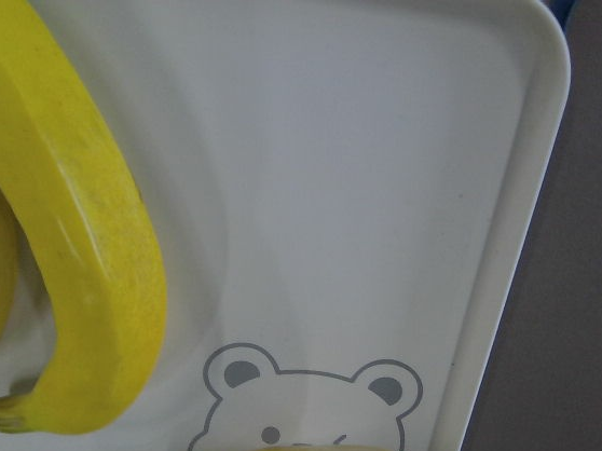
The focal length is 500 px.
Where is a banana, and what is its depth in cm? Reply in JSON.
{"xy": [52, 156], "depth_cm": 15.6}
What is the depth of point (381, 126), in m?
0.19
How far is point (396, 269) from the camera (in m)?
0.21
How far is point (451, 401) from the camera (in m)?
0.24
